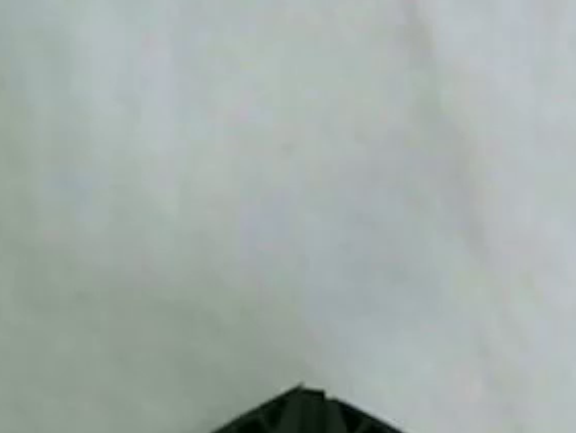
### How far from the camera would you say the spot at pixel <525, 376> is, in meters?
0.127 meters.

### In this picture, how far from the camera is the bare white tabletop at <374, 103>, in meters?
0.131 meters.

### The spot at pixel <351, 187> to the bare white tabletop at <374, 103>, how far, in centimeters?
1.2 centimeters.

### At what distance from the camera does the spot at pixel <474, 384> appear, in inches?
5.0 inches.

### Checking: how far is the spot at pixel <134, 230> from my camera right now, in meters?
0.138 meters.

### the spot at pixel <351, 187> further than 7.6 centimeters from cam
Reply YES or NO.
YES.

